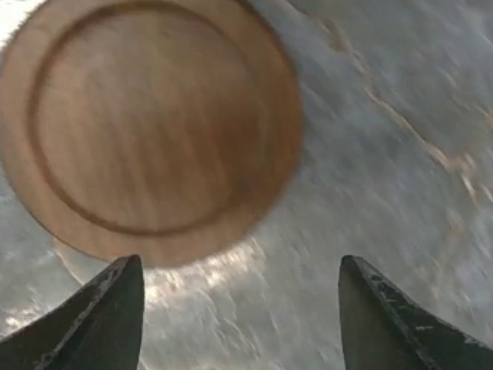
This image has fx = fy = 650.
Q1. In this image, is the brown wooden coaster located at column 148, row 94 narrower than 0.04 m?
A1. No

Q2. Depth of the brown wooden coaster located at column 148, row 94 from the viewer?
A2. 0.188 m

